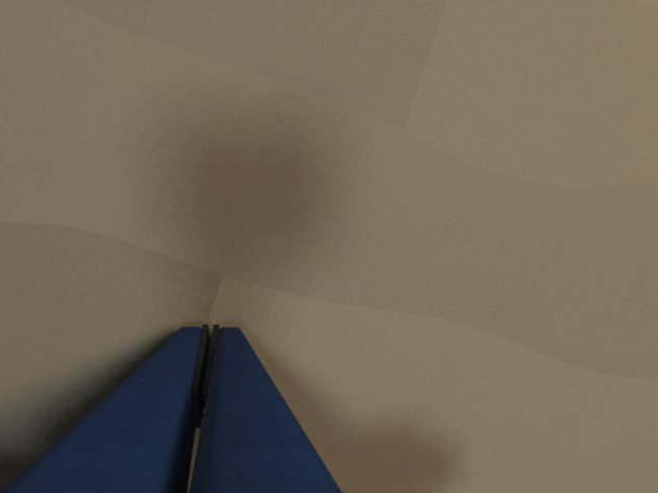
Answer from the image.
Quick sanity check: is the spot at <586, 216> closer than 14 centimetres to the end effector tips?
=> Yes
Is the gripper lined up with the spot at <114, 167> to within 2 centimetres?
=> No
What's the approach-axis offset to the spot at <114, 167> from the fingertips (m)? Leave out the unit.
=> 0.014
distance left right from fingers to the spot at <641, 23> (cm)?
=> 9.6 to the right
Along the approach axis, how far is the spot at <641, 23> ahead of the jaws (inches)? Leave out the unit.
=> 2.0
